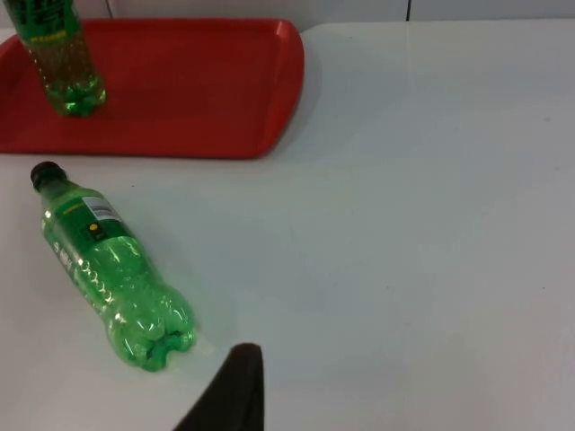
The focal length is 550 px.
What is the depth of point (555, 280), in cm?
45.5
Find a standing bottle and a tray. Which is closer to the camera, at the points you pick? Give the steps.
Standing bottle: at (57, 54), depth: about 56.5 cm
Tray: at (199, 89), depth: about 65.2 cm
Comparison: 56.5 < 65.2
Closer: standing bottle
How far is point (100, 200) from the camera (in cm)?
47.6
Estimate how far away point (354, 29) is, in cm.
71.9
